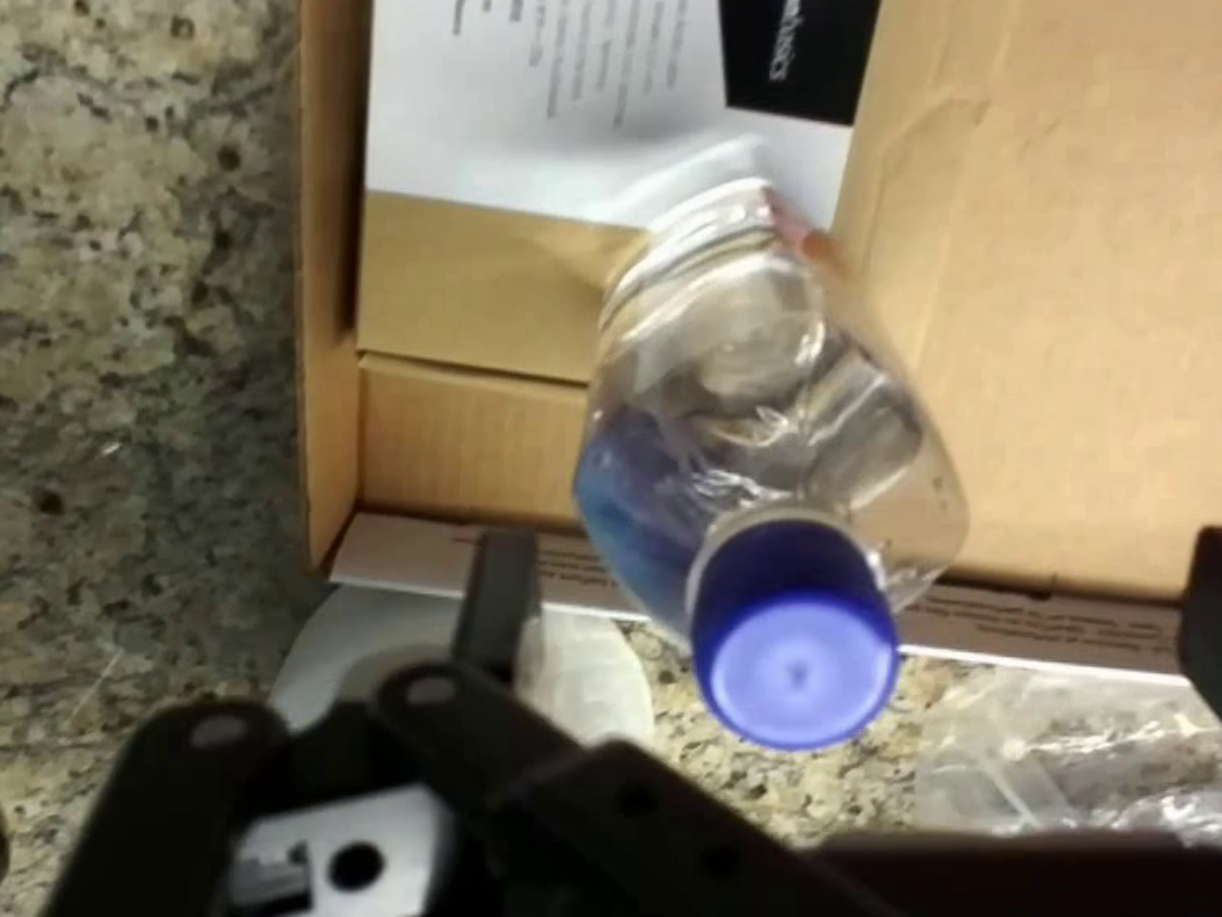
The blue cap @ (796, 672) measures 29 millimetres across.
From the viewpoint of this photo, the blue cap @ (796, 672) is 171 millimetres away.
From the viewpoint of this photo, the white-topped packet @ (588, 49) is 308 millimetres away.
